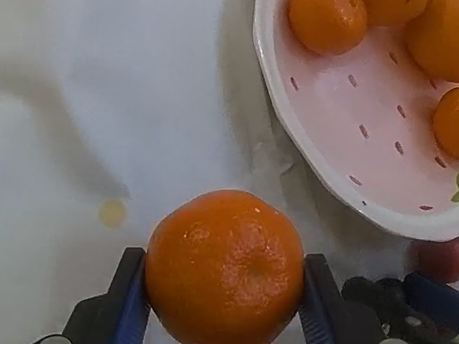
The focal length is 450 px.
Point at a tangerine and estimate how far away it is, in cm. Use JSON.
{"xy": [226, 260], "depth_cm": 10.0}
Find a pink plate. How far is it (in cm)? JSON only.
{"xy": [358, 109], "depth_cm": 24.4}
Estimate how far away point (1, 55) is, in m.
0.158
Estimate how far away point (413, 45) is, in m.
0.255
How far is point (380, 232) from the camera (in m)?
0.224
